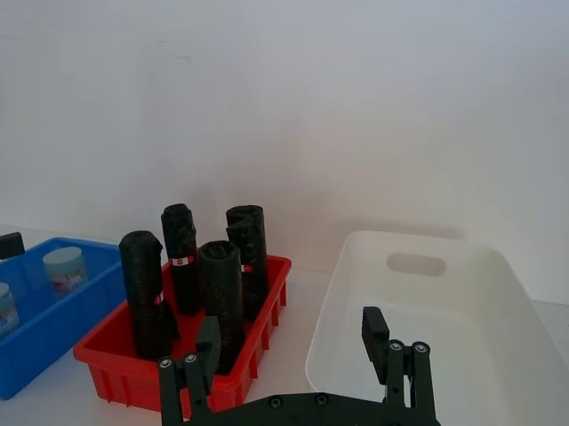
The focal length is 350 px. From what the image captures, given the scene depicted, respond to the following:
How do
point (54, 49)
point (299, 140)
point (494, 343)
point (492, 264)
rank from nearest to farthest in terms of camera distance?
point (494, 343)
point (492, 264)
point (299, 140)
point (54, 49)

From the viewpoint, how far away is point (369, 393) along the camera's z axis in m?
0.379

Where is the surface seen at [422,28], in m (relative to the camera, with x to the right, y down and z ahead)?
(0.177, -0.236, 0.442)

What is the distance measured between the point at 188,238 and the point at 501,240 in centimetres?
45.0

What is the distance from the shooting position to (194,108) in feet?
1.875

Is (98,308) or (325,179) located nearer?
(98,308)

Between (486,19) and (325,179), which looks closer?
(486,19)

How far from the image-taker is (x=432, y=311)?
494mm

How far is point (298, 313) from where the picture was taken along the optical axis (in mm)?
510

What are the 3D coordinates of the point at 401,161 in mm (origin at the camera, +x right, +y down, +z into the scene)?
(173, -76, 512)

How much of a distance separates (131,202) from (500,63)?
2.107ft

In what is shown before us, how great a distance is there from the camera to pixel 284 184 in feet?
1.896

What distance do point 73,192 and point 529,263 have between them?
82.7 centimetres

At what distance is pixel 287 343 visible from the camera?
0.454m

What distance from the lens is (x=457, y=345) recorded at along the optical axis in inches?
17.13

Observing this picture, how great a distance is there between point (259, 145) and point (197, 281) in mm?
234

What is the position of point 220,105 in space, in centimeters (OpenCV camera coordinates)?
(-10.1, -17.3, 55.7)

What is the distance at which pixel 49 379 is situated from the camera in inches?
15.78

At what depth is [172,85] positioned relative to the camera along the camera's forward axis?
0.567 m

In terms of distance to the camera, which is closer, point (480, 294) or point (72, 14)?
point (480, 294)

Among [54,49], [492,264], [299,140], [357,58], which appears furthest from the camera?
[54,49]

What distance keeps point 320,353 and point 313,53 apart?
0.392 m

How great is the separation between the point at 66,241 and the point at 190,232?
0.266 m
